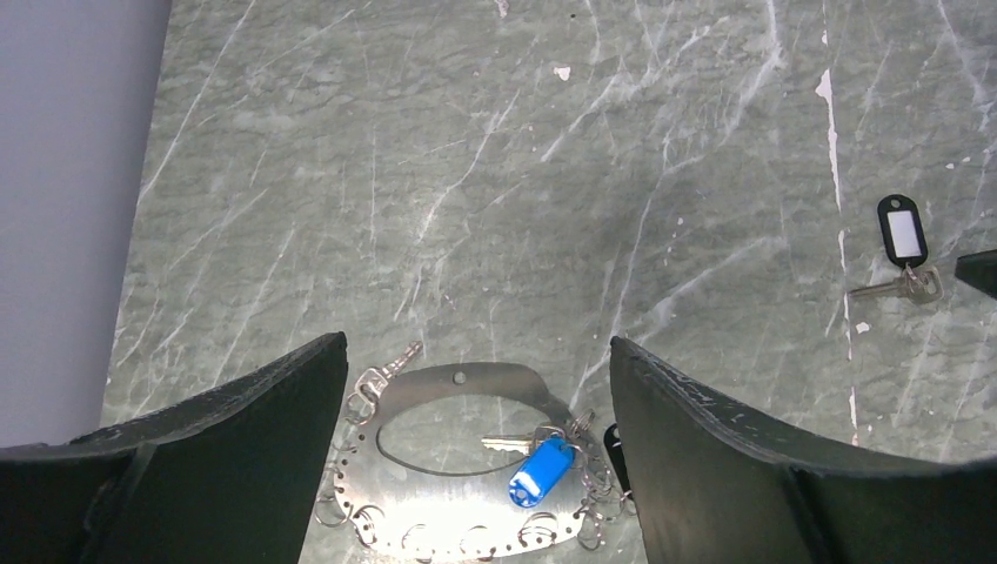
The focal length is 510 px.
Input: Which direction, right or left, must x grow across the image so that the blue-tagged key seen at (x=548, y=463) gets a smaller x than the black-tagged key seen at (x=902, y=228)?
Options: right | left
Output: right
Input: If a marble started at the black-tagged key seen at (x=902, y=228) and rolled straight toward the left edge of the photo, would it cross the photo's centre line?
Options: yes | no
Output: yes
